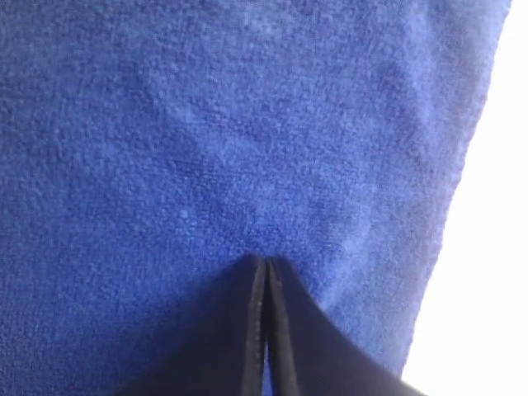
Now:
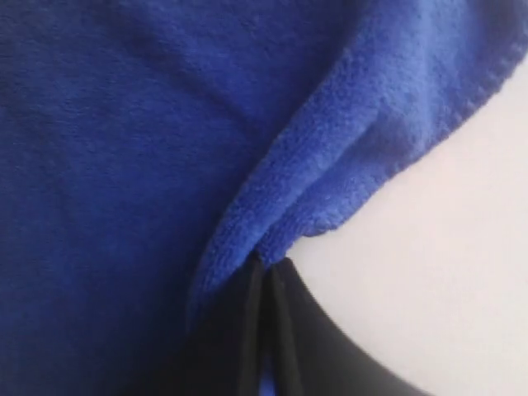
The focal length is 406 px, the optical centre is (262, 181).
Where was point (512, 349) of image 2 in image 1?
[481, 287]
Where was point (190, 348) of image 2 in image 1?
on the gripper
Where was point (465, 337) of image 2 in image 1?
[446, 281]
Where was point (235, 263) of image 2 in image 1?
moved
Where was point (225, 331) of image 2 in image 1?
on the gripper
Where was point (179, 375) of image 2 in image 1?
on the gripper
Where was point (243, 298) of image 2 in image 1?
on the gripper
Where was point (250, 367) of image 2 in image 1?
on the gripper
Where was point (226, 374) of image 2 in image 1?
on the gripper
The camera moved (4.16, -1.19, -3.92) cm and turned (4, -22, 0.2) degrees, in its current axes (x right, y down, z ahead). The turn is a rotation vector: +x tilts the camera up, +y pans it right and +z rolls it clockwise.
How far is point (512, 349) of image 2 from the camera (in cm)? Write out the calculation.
Same point in image 1: (481, 287)
Lens distortion: small
Without the rotation = (481, 287) rotated by (-4, 22, -0.2) degrees = (764, 365)
Disparity in x = 764 − 512 = 252 px
Pixels from centre = 764 − 262 = 502 px
Depth = (focal length × move right − pixels from centre × move ahead) / disparity = (406 × 4.16 − 502 × (-3.92)) / 252 = (1688.96 − (-1967.84)) / 252 = 3656.8 / 252 = 14.5 cm
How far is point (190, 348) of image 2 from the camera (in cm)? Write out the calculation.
Same point in image 1: it moves with the camera, so can't triangulate
Depth ≈ 7.2 cm
